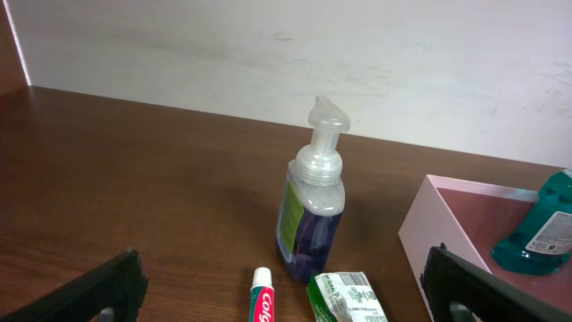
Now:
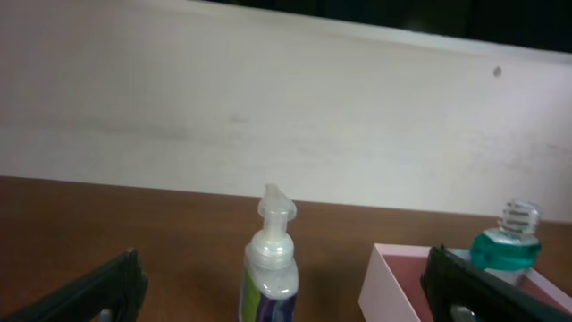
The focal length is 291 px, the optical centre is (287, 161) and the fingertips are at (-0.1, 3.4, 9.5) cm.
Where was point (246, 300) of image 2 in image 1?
[287, 216]
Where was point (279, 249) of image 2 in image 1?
[327, 165]
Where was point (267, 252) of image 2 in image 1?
[314, 167]
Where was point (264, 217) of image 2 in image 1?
[314, 129]
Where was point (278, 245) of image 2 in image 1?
[326, 160]
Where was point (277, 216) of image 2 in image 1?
[330, 127]
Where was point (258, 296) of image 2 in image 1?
[302, 211]
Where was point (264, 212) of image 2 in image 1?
[314, 122]
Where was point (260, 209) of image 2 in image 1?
[309, 120]
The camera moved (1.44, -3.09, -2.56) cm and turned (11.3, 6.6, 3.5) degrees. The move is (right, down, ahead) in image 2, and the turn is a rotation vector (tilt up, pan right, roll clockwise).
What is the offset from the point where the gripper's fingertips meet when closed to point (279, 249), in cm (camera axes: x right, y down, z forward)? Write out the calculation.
In image 1: (327, 165)
Lens distortion: small
With the camera's turn undone = (327, 165) rotated by (-11.3, -6.6, -3.5) degrees = (296, 222)
Parallax in y = 222 - 249 = -27 px
Pixels from centre = 222 - 161 = 61 px
Depth = (focal length · move down - pixels from centre · move ahead) / parallax = (291 · (-3.09) - 61 · (-2.56)) / (-27) = (-899.19 - (-156.16)) / (-27) = -743.03 / (-27) = 27.5 cm
Right of the camera = (x - centre x) · depth / focal length = (279 - 287) · 27.5 / 291 = -0.8 cm
Down from the camera = (y - centre y) · depth / focal length = (249 - 161) · 27.5 / 291 = 8.3 cm
From the fingertips = (right, down, depth) - fingertips = (-0.8, 8.3, 27.5) - (-0.1, 3.4, 9.5) = (-0.7, 4.9, 18.0) cm
Between the fingers? no
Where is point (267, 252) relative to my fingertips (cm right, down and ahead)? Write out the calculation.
In image 1: (314, 167)
Lens distortion: small
With the camera's turn undone = (314, 167) rotated by (-11.3, -6.6, -3.5) degrees = (283, 225)
Parallax in y = 225 - 252 = -27 px
Pixels from centre = 225 - 161 = 64 px
Depth = (focal length · move down - pixels from centre · move ahead) / parallax = (291 · (-3.09) - 64 · (-2.56)) / (-27) = (-899.19 - (-163.84)) / (-27) = -735.35 / (-27) = 27.2 cm
Right of the camera = (x - centre x) · depth / focal length = (267 - 287) · 27.2 / 291 = -1.9 cm
Down from the camera = (y - centre y) · depth / focal length = (252 - 161) · 27.2 / 291 = 8.5 cm
From the fingertips = (right, down, depth) - fingertips = (-1.9, 8.5, 27.2) - (-0.1, 3.4, 9.5) = (-1.8, 5.1, 17.7) cm
Between the fingers? no
